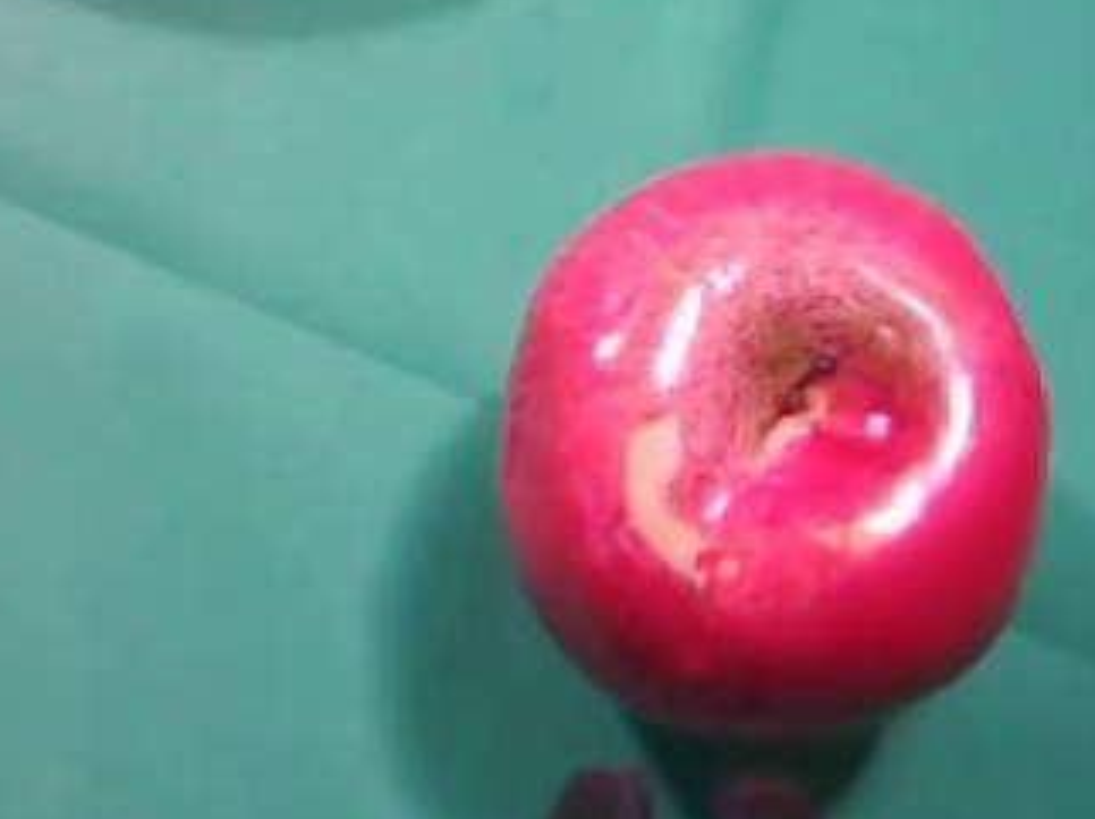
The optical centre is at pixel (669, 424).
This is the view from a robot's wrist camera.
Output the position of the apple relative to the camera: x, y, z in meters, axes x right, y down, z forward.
(0.013, 0.002, 0.210)
